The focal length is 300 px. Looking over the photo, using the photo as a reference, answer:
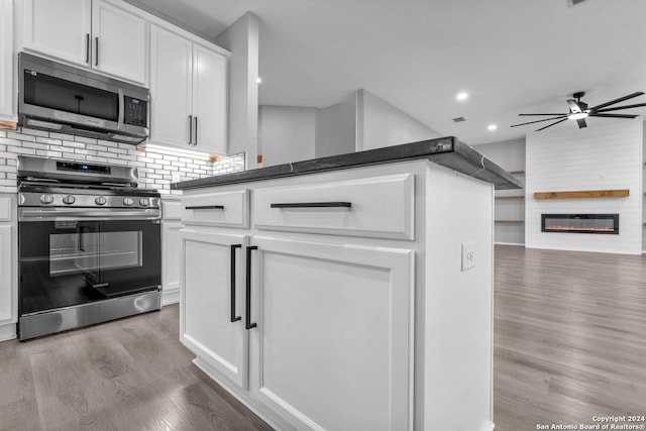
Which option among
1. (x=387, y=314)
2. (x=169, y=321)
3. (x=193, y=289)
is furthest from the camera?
(x=169, y=321)

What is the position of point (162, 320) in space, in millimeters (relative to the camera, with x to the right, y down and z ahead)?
(-1211, 790, 2266)

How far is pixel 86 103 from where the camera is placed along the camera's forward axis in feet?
7.32

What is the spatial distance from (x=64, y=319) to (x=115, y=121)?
1.47 m

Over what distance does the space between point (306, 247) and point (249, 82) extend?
8.24 feet

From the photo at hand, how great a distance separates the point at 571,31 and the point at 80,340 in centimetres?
521

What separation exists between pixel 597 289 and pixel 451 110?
3763mm

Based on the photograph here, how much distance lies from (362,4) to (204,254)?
2.76 meters

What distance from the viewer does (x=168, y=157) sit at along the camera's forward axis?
291 centimetres

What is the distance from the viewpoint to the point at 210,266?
130cm

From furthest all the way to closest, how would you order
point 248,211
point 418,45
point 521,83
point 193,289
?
point 521,83 → point 418,45 → point 193,289 → point 248,211

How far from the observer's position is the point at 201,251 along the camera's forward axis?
4.48 ft

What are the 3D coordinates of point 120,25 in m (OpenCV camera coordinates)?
(-1.57, -1.48, 2.34)

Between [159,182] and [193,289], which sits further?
[159,182]

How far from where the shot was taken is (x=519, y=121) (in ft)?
20.8

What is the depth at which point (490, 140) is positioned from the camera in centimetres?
809

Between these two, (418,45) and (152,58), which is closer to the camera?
(152,58)

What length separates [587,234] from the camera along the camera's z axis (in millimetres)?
6645

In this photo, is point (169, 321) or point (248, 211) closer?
point (248, 211)

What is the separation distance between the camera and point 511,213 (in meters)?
7.99

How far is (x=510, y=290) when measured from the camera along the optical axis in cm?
311

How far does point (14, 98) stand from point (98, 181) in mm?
680

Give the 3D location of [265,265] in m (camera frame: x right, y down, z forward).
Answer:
(-0.20, 0.17, 1.04)
